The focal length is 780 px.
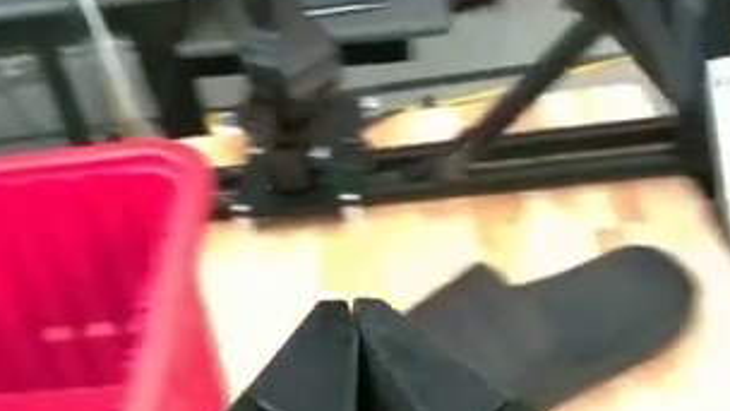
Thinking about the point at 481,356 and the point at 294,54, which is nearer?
the point at 481,356

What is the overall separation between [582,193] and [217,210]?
35.5cm

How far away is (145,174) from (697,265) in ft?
1.448

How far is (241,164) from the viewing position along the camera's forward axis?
0.824 metres

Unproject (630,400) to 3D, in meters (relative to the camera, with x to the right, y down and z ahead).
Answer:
(0.176, 0.131, 0.549)

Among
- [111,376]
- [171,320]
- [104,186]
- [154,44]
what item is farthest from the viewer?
[154,44]

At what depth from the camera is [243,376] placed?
0.606 m

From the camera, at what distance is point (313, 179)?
0.778 m

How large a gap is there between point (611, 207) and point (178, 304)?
0.476 meters

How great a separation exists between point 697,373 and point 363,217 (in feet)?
1.050

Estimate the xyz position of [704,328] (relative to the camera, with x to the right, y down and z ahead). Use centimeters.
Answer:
(24.3, 8.9, 59.7)

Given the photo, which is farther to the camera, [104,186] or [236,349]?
[236,349]

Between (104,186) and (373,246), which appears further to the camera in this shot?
(373,246)

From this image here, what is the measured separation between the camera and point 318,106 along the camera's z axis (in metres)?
0.703

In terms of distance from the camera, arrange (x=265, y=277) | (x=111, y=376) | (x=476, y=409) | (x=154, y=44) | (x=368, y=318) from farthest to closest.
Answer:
(x=154, y=44)
(x=265, y=277)
(x=111, y=376)
(x=368, y=318)
(x=476, y=409)

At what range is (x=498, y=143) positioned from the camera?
80.2cm

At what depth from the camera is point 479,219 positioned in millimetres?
736

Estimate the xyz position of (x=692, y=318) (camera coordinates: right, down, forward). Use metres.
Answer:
(0.228, 0.080, 0.580)

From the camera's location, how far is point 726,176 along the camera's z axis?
2.235ft

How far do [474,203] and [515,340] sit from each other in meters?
0.259

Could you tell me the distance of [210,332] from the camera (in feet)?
1.587

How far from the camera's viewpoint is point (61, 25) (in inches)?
43.74

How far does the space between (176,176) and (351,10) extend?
0.590m
